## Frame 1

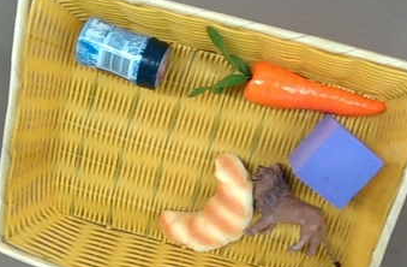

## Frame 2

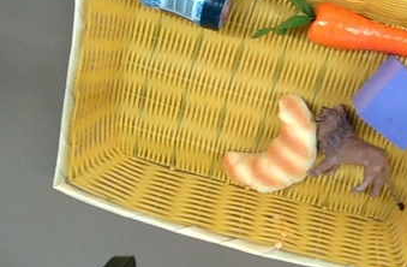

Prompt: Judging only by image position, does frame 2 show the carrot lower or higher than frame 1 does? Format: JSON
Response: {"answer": "higher"}

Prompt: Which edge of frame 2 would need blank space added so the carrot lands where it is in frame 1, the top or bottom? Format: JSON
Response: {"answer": "top"}

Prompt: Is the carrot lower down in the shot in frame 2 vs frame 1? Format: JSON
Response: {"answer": "no"}

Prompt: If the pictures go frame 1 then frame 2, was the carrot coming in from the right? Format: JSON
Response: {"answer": "no"}

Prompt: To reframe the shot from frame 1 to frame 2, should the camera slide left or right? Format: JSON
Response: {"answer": "left"}

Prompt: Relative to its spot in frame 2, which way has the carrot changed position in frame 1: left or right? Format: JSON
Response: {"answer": "left"}

